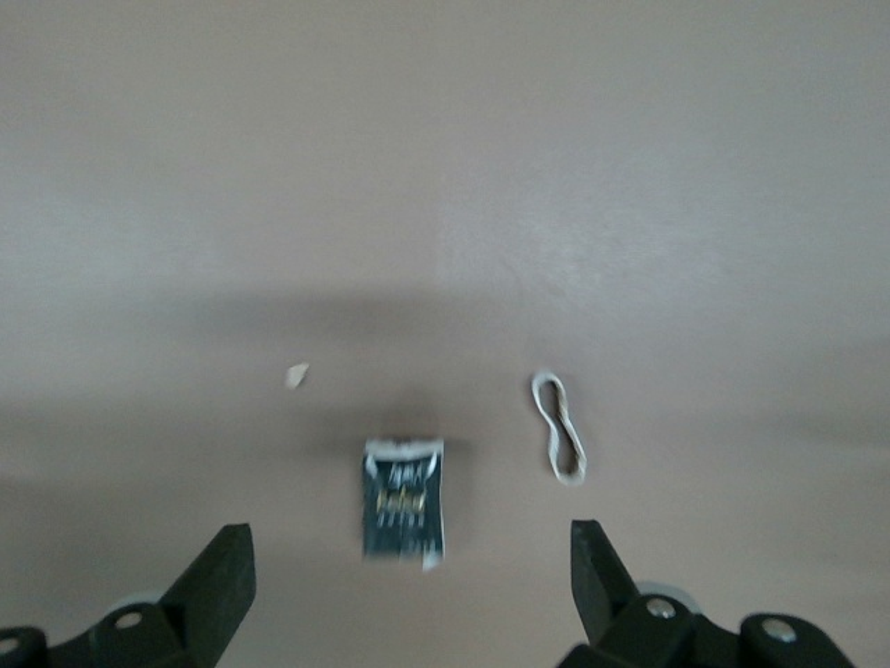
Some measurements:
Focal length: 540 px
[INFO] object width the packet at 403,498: 0.052 meters
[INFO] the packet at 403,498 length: 0.075 meters
